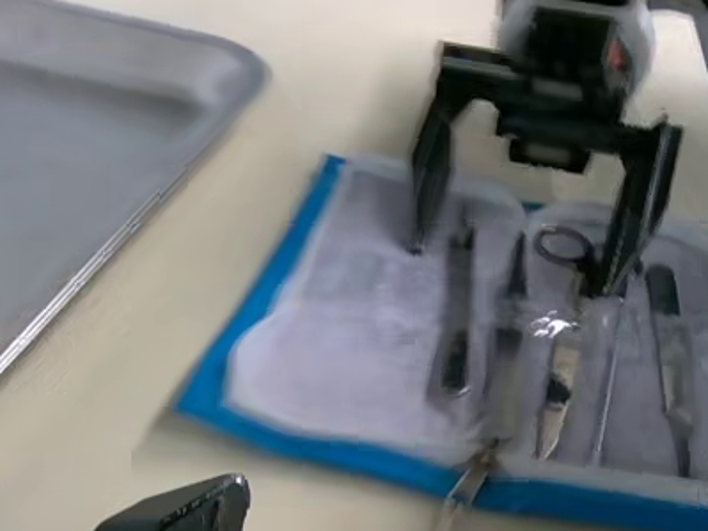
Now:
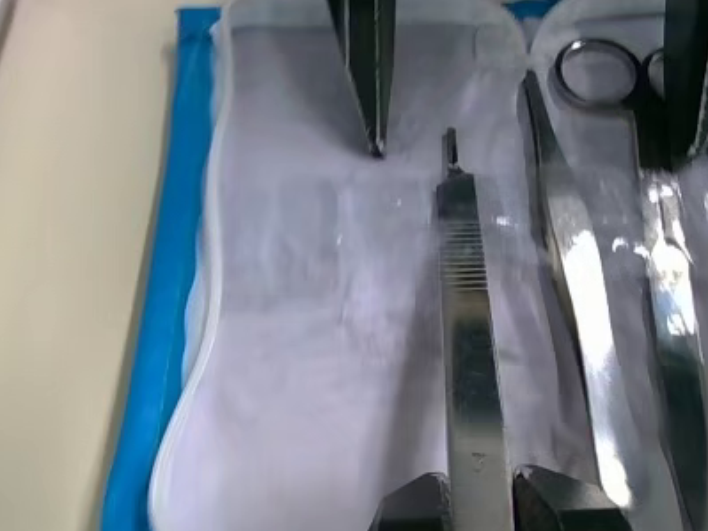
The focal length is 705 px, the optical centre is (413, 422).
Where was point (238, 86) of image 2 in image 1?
[347, 199]
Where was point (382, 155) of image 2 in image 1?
[420, 252]
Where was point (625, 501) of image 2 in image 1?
[505, 435]
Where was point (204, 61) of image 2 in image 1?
[330, 181]
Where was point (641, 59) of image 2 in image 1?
[592, 245]
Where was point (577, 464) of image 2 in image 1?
[482, 415]
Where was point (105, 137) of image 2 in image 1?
[260, 205]
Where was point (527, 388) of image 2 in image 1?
[466, 374]
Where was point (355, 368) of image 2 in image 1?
[367, 341]
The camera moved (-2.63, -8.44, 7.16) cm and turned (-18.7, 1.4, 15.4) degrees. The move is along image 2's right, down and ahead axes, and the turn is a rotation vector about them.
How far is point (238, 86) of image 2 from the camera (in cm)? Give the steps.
Match in image 1: (347, 199)
Lens distortion: small
Without the rotation = (347, 199) rotated by (18.7, -1.4, -15.4) degrees = (215, -58)
Parallax in y = -58 - 86 = -144 px
Pixels from centre = -58 - 422 = -480 px
Depth = (focal length × move down - pixels from centre × move ahead) / parallax = (705 × (-8.44) - (-480) × 7.16) / (-144) = (-5950.2 - (-3436.8)) / (-144) = -2513.4 / (-144) = 17.5 cm
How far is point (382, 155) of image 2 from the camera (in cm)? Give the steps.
Match in image 1: (420, 252)
Lens distortion: small
Without the rotation = (420, 252) rotated by (18.7, -1.4, -15.4) degrees = (316, -12)
Parallax in y = -12 - 155 = -167 px
Pixels from centre = -12 - 422 = -434 px
Depth = (focal length × move down - pixels from centre × move ahead) / parallax = (705 × (-8.44) - (-434) × 7.16) / (-167) = (-5950.2 - (-3107.44)) / (-167) = -2842.76 / (-167) = 17.0 cm
